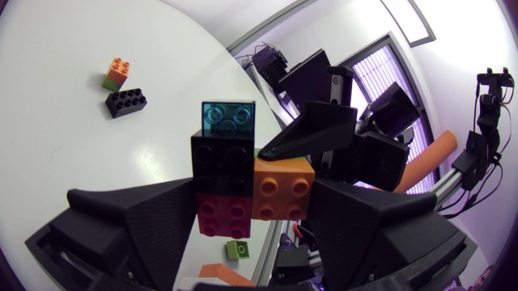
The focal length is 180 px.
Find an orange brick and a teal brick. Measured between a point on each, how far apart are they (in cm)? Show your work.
Orange brick: at (283, 187), depth ~ 9.6 cm
Teal brick: at (228, 123), depth ~ 10.0 cm
Gap in the image plane ~ 4.6 cm
Depth gap = 10.0 - 9.6 = 0.4 cm
Total distance = sqrt(gap in the image plane**2 + depth gap**2) = sqrt(4.6**2 + 0.4**2) = 4.6 cm
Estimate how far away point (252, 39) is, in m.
0.99
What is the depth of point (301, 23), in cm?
178.2
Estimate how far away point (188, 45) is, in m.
0.56
